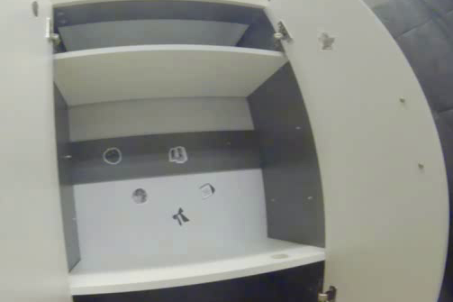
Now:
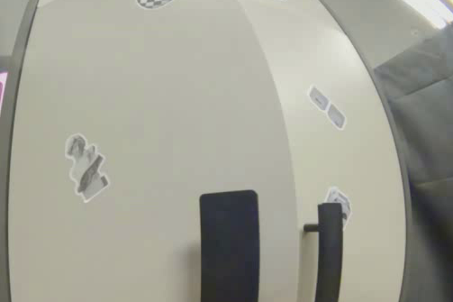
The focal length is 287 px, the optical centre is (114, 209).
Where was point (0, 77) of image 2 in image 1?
hidden
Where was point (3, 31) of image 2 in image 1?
out of view
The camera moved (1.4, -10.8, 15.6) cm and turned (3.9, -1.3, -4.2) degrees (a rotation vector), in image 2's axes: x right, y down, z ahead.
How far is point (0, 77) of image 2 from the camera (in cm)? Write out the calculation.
Match in image 1: hidden, so can't triangulate
Depth by eye ≈ 92.8 cm
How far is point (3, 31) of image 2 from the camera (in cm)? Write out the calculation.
Match in image 1: out of view, so can't triangulate
Depth by eye ≈ 211.9 cm
